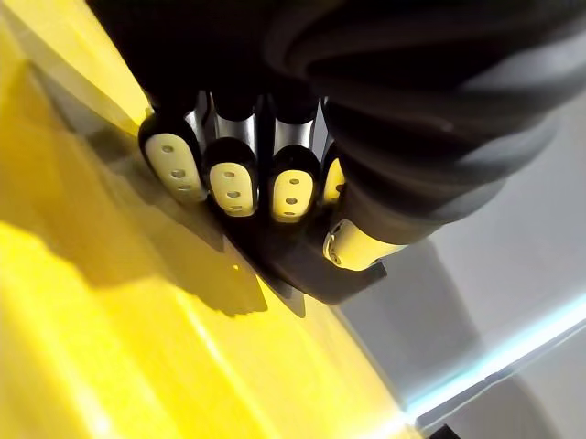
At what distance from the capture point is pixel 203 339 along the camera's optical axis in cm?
6.2

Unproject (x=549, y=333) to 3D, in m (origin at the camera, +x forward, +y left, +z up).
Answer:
(0.760, -0.690, -0.290)

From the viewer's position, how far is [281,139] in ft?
0.28

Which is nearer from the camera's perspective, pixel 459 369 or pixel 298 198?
pixel 298 198

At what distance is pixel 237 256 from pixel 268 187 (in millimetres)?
28

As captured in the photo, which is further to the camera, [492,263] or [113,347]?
[492,263]

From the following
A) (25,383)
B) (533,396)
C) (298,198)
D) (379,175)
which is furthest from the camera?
(533,396)

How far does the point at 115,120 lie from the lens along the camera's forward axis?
90 mm

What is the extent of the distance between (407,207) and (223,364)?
0.06m

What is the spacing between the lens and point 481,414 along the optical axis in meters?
0.75

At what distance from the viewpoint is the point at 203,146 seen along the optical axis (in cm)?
7.7

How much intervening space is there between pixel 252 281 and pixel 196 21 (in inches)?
3.03

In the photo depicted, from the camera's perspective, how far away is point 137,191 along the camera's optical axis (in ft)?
0.25

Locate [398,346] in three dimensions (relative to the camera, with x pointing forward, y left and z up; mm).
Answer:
(769, -274, -327)

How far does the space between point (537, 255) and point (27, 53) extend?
3.322 feet

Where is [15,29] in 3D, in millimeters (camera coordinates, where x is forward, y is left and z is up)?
(83, 89, 62)

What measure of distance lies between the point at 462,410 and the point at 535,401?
200 millimetres

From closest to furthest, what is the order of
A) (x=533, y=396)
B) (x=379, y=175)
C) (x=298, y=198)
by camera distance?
(x=379, y=175), (x=298, y=198), (x=533, y=396)

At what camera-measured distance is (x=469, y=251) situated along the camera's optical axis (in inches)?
30.23

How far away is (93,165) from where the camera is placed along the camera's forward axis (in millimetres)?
67

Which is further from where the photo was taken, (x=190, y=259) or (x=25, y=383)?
(x=190, y=259)

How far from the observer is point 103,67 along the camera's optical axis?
0.332 ft

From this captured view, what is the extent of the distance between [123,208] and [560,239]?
1.03 meters
